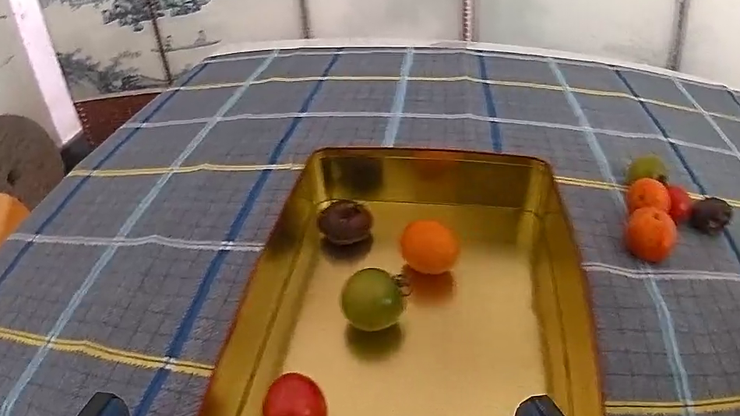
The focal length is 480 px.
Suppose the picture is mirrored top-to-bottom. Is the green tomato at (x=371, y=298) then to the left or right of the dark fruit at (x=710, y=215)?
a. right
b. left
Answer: b. left
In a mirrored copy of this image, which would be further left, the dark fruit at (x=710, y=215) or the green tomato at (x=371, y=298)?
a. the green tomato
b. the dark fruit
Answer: b. the dark fruit
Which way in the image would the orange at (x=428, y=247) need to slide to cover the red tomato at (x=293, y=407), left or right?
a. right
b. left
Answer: b. left
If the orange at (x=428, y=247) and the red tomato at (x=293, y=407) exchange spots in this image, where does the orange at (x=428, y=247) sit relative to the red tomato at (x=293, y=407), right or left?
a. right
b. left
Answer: b. left
